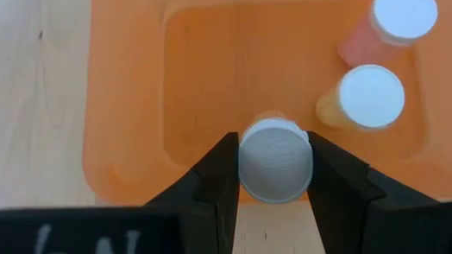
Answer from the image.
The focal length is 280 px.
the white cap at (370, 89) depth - 11 centimeters.
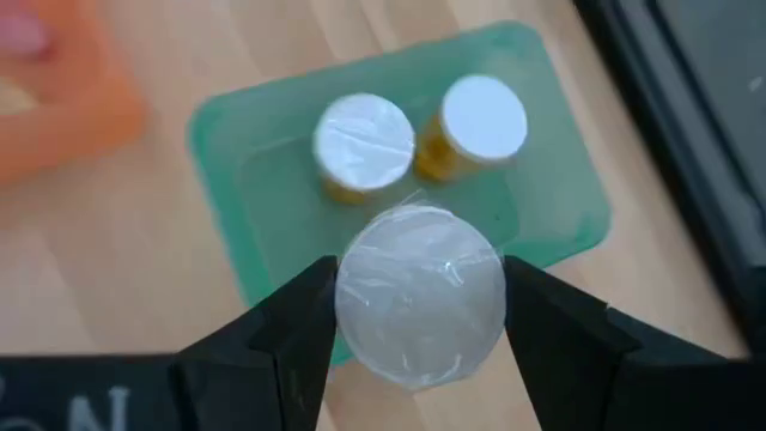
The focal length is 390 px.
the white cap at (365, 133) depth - 18 centimeters.
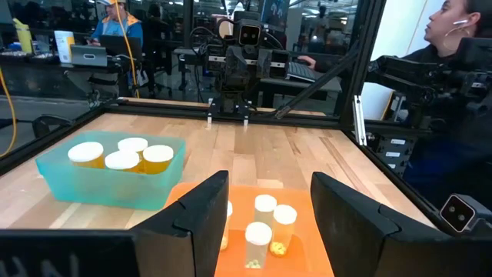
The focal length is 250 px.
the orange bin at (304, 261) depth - 31 centimeters.
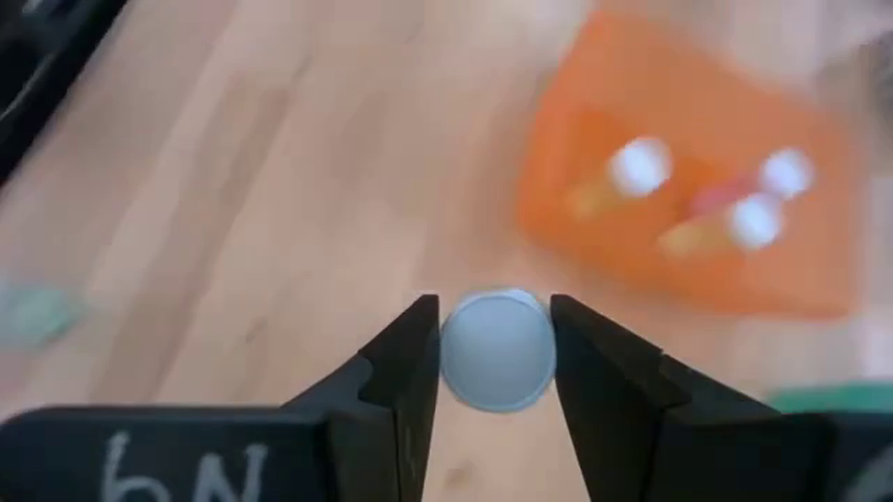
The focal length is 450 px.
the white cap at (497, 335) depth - 10 centimeters.
